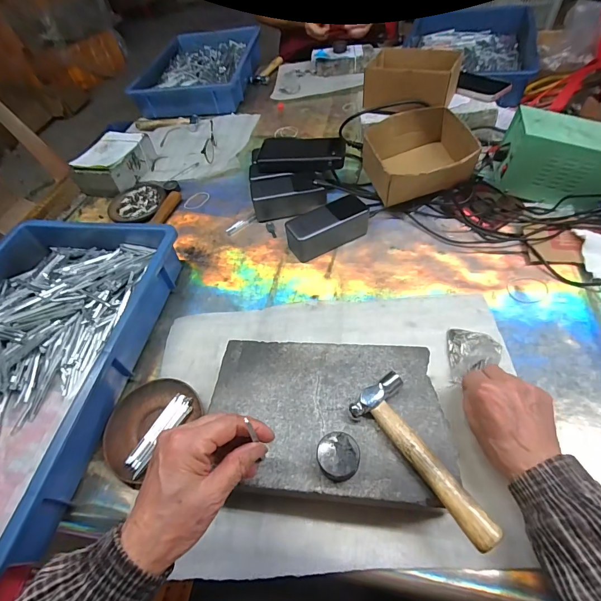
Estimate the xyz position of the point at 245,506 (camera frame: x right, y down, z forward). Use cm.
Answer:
(-5.7, 21.2, 36.3)

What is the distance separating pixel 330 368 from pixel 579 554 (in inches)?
9.36

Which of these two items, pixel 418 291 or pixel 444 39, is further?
pixel 444 39

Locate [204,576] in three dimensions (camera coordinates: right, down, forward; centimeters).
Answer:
(-9.2, 26.3, 33.6)

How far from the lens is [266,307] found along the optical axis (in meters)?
0.508

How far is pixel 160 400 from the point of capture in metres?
0.430

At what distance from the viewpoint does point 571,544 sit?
257 mm

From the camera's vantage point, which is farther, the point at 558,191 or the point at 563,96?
the point at 563,96

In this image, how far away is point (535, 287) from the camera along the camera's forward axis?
18.68 inches

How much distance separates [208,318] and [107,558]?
32.1 centimetres

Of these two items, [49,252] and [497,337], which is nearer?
[497,337]

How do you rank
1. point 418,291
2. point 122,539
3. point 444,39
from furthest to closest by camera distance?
1. point 444,39
2. point 418,291
3. point 122,539

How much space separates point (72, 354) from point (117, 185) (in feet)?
1.247

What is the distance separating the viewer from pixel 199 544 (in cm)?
35.0

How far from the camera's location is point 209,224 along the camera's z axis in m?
0.636

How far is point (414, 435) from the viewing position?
1.046 ft

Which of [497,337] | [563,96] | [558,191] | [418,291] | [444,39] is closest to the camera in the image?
[497,337]

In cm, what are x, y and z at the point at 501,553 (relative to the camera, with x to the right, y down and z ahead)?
(18.3, 23.0, 31.9)

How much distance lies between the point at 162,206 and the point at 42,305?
257 mm

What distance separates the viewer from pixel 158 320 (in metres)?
0.514

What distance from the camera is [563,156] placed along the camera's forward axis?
513mm

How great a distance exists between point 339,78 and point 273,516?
1.015m

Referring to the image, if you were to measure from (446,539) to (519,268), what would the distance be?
0.365 meters
